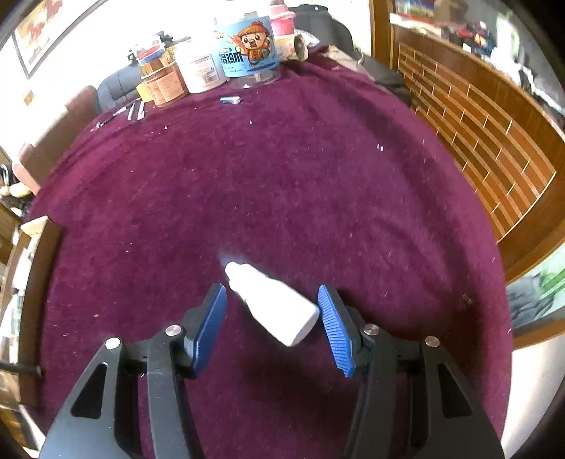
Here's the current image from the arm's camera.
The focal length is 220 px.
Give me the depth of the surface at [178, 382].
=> 5.0cm
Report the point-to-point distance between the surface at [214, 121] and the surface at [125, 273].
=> 21.8cm
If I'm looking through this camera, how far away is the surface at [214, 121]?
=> 26.0cm
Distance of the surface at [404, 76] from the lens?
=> 73.2cm
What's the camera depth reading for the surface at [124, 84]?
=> 99.4cm
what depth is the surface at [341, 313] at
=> 8.5cm
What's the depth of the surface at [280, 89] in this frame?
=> 27.7cm
